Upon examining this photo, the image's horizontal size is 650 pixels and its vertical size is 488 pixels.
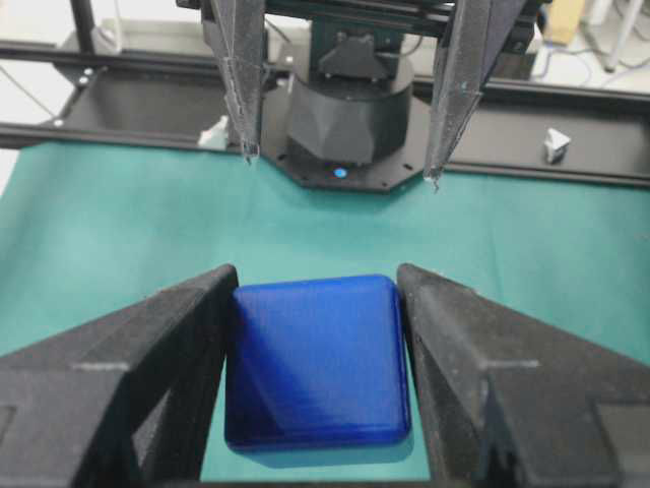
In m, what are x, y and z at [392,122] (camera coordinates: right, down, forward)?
(0.065, -0.121, 0.608)

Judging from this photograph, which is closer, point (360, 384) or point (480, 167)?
point (360, 384)

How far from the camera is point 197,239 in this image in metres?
0.578

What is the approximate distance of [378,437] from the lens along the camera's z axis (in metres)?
0.130

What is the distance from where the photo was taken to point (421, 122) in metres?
0.660

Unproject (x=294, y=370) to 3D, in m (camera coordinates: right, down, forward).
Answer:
(-0.006, 0.024, 0.137)

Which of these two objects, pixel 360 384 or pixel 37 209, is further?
pixel 37 209

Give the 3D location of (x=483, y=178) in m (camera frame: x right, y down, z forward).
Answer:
(0.157, -0.074, 0.642)

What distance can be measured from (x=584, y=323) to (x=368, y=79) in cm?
28.1

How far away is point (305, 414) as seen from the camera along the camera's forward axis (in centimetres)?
13.3

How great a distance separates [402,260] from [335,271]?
60mm

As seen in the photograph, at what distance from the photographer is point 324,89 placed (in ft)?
1.935

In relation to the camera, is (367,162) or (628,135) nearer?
(367,162)

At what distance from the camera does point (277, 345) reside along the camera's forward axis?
139 mm

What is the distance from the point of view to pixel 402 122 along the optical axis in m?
0.618

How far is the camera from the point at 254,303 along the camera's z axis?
0.143 meters

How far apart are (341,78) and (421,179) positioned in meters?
0.123

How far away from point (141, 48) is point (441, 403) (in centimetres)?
74.4

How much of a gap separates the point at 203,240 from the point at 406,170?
0.199 meters

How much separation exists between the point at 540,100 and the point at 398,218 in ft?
0.787

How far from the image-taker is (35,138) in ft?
2.103

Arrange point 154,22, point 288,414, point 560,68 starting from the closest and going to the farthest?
point 288,414 → point 154,22 → point 560,68

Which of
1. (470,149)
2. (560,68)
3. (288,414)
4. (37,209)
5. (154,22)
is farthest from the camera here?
(560,68)
